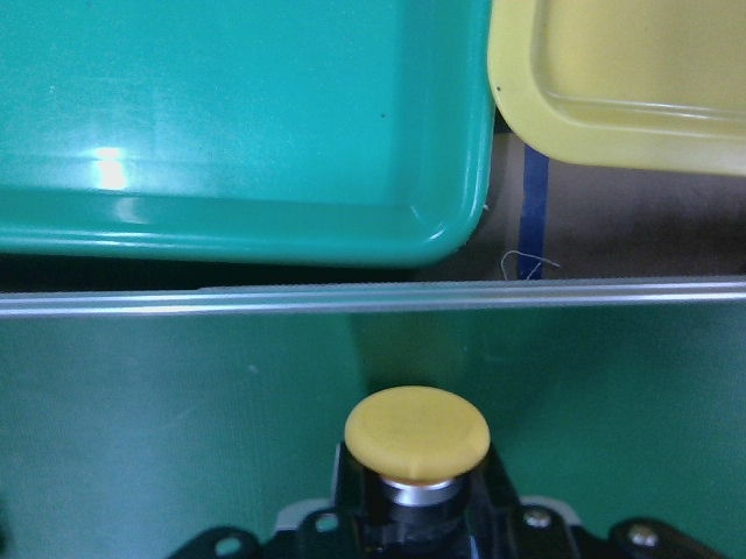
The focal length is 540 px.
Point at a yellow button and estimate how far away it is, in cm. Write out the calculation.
Position in the image: (413, 433)
Edge pixels: (345, 435), (488, 435)
Span in the image = 488 - 345 = 143 px
True span ~ 3.8 cm
Distance from the camera = focal length * true span / span in the image = 540 * 3.8 / 143 = 14.3 cm
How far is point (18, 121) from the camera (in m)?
0.207
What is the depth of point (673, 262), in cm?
23.0
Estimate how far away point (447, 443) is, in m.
0.139
